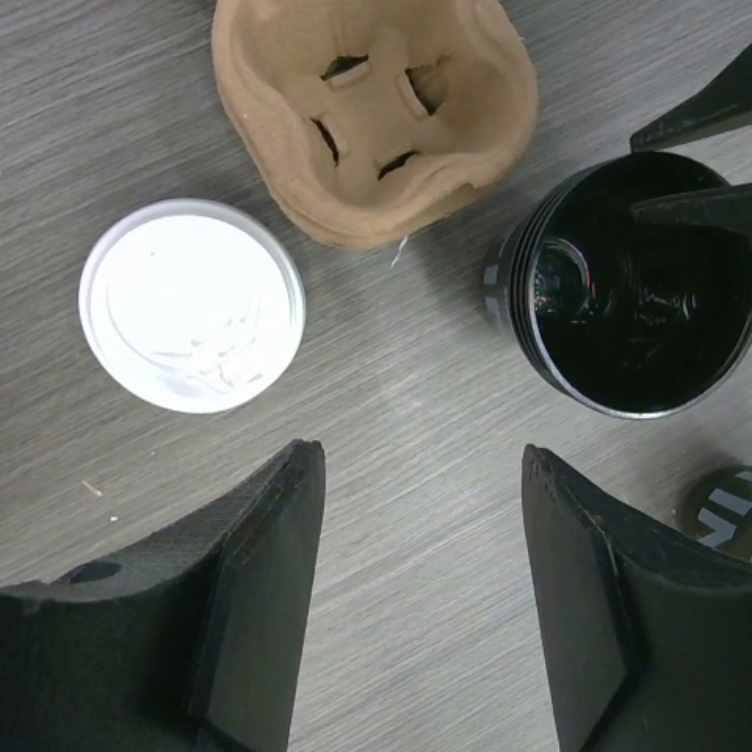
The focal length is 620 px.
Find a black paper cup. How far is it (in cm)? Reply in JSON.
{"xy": [633, 314], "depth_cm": 25.5}
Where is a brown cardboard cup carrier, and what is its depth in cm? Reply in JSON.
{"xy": [379, 113], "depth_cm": 25.7}
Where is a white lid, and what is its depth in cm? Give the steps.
Position in the image: (191, 296)
Edge pixels: (114, 227), (270, 384)
Size in pixels = √((270 − 114)² + (384 − 227)²) = 221 px
Real size ≈ 8.8 cm
Depth = focal length × real size ÷ size in pixels = 620 × 8.8 ÷ 221 = 24.7 cm
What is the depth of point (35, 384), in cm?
27.5
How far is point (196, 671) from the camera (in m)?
0.068
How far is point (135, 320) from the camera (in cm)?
25.1
